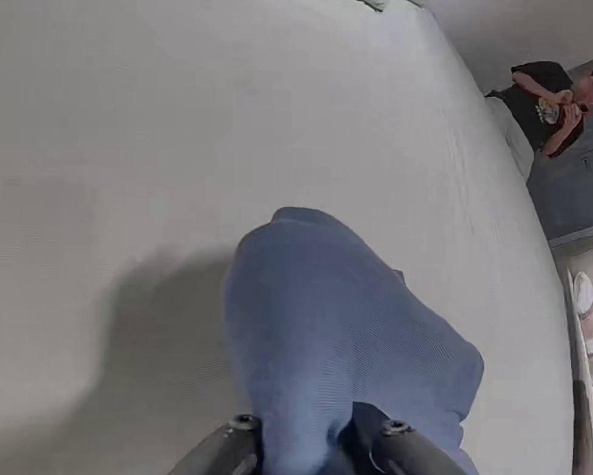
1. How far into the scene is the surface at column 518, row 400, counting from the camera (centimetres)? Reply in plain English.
Close to 41.4 centimetres.
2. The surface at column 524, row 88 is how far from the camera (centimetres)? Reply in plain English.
Close to 141.5 centimetres.
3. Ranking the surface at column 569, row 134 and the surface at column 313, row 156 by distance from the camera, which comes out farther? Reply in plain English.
The surface at column 569, row 134, it's more distant.
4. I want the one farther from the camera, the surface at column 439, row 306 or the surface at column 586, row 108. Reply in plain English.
The surface at column 586, row 108 is the more distant one.
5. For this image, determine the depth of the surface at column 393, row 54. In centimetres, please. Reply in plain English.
It's roughly 45.3 centimetres from the lens.
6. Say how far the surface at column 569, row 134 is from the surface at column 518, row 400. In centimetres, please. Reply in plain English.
Roughly 165.5 centimetres in a straight line.
